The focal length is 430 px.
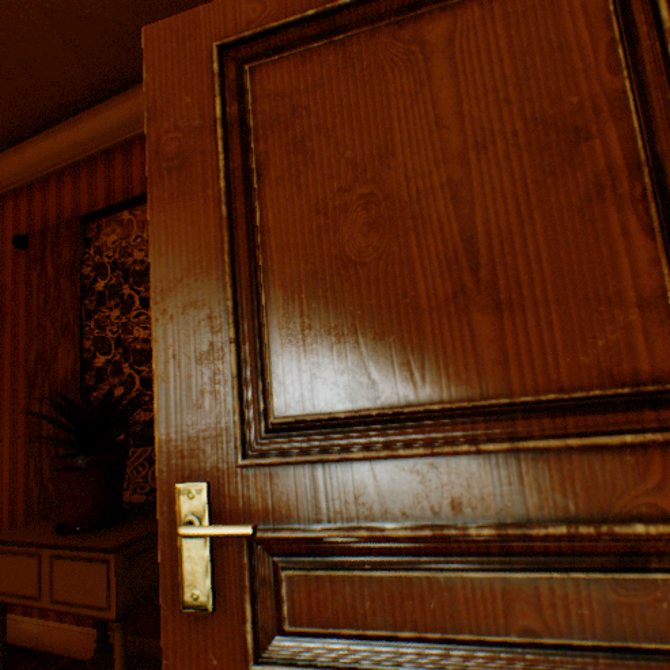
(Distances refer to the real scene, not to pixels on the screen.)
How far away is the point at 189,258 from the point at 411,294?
49cm

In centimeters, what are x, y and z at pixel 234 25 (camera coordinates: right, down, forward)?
(-22, -70, 97)

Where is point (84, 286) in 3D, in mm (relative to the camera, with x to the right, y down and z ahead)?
(-1660, -335, 3031)

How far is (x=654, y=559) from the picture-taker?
64cm

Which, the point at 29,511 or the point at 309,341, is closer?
the point at 309,341

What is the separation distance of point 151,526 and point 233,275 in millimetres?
1403

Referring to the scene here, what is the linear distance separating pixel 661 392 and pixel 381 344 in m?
0.45

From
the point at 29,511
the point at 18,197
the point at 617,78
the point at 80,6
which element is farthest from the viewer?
the point at 18,197

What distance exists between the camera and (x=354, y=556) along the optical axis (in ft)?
2.61

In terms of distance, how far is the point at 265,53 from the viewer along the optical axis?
0.94 metres

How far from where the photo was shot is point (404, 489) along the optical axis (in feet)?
2.52

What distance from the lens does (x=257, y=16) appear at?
3.12 ft

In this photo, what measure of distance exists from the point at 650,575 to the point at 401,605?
39 cm

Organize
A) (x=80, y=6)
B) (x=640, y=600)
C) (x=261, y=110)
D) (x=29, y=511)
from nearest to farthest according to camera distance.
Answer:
1. (x=640, y=600)
2. (x=261, y=110)
3. (x=80, y=6)
4. (x=29, y=511)

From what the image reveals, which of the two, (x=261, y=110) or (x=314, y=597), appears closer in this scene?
(x=314, y=597)

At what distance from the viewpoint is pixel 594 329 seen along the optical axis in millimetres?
676

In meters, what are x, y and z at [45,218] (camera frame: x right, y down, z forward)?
(-1.96, -0.81, 3.09)

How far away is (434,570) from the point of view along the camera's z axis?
74 cm

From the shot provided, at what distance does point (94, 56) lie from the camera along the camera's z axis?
2.35 m

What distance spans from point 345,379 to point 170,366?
1.29 feet

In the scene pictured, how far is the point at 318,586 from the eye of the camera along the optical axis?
80 cm

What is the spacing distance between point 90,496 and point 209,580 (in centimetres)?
133

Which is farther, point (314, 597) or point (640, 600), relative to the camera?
point (314, 597)
